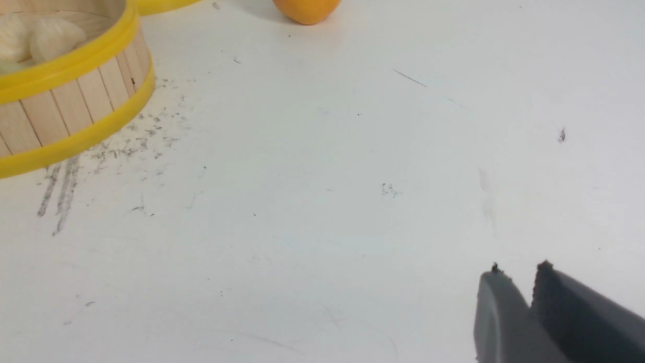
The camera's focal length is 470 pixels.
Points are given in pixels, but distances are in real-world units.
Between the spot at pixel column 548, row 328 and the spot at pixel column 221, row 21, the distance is forty-eight centimetres.
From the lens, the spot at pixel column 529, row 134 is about thirty-five centimetres away.
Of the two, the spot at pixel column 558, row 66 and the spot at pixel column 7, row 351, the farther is the spot at pixel column 558, row 66.
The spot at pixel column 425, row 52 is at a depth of forty-four centimetres.
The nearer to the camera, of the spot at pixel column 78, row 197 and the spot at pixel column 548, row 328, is the spot at pixel column 548, row 328.
